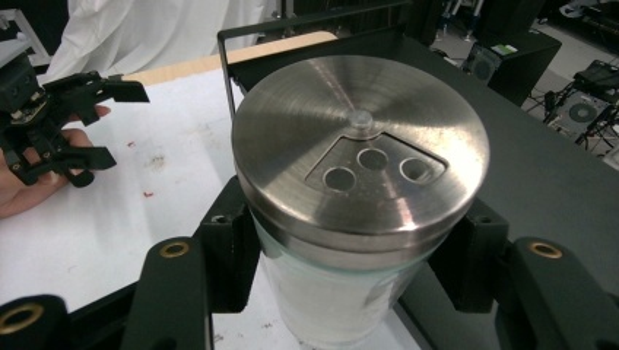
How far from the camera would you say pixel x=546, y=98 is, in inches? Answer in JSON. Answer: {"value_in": 51.4}
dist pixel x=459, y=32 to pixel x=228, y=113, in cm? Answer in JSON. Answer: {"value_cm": 233.8}
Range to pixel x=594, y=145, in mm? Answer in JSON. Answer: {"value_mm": 1519}
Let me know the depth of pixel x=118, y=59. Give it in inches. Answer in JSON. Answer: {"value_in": 61.0}
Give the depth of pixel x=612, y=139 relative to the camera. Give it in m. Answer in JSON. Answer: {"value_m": 1.550}
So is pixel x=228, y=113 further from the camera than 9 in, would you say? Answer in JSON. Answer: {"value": true}
